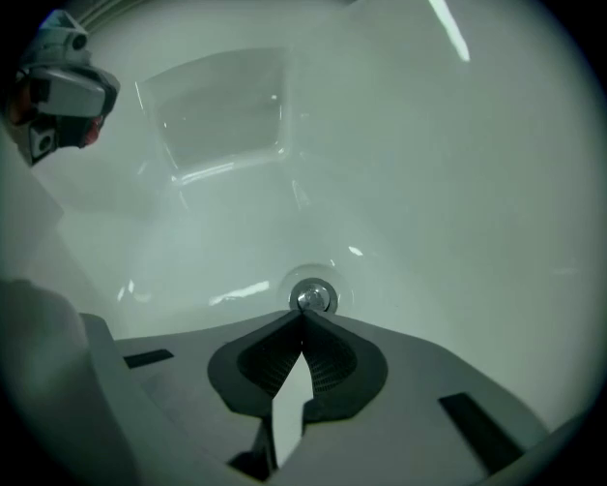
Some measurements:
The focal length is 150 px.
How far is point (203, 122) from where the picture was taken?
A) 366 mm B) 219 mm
A

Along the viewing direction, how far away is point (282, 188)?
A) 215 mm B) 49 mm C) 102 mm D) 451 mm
D

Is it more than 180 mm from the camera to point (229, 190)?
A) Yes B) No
A

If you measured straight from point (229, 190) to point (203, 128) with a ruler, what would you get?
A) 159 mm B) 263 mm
B

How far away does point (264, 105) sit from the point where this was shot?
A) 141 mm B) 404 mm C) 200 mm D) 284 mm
B

